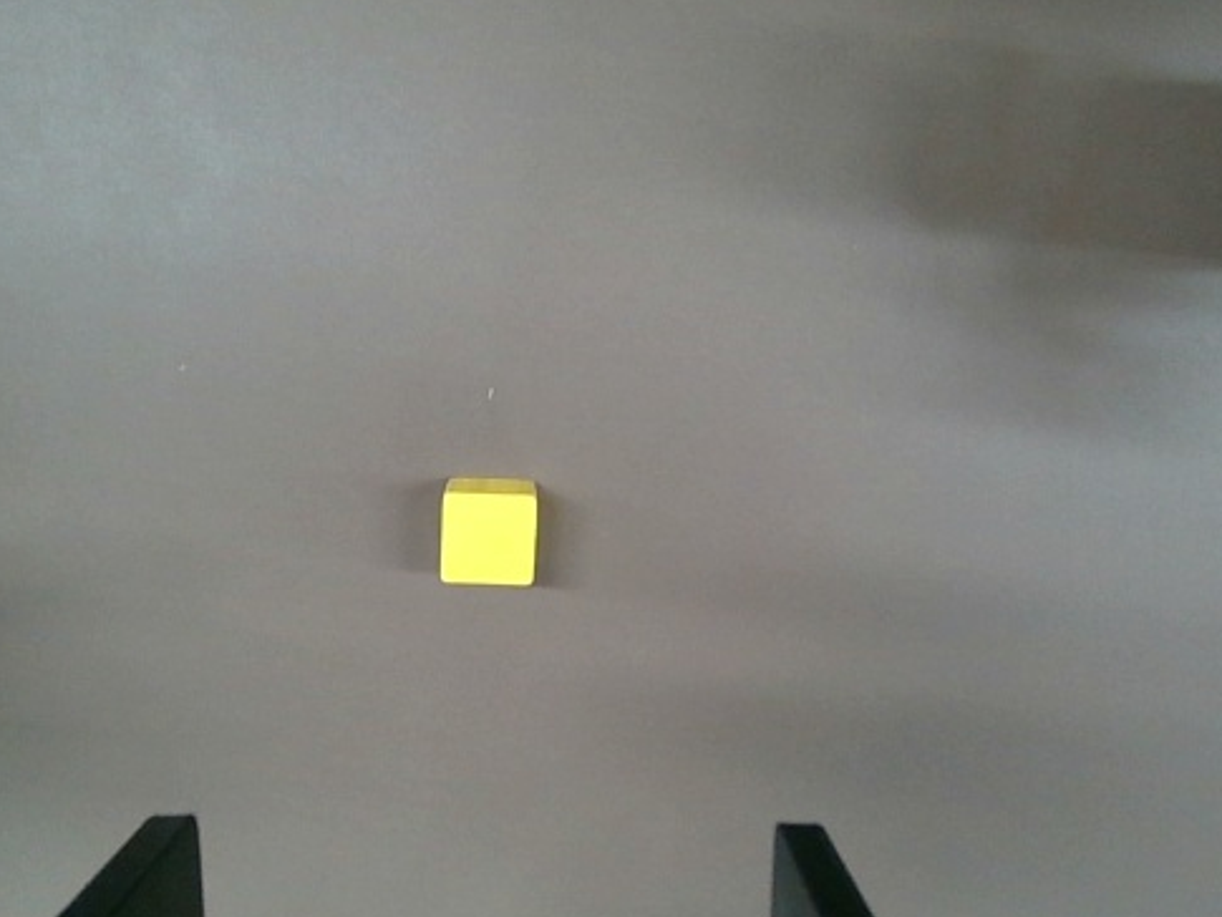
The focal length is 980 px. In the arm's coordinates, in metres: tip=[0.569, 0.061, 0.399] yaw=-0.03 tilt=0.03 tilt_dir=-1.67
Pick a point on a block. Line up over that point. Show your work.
Block: at (490, 530)
Going straight down, the gripper lands at: (535, 506)
Error right in the picture ≈ -0.024 m
Error up in the picture ≈ -0.013 m
Picture right, in the arm's axes = (cos(yaw), sin(yaw)) = (cos(-0.03), sin(-0.03)) = (1.000, -0.030)
Picture up, in the arm's axes = (-sin(yaw), cos(yaw)) = (0.030, 1.000)
Move = error right × picture right + error up × picture up = -0.024 × (1.000, -0.030) + (-0.013) × (0.030, 1.000) = (-0.024, -0.012) m
Goal = tip + move = (0.569, 0.061) + (-0.024, -0.012) = (0.545, 0.049) m
Distance to move = √((-0.024)² + (-0.012)²) = 0.027 m
Lined up already (within 0.02 m)? 0.027 ≥ 0.02, so no
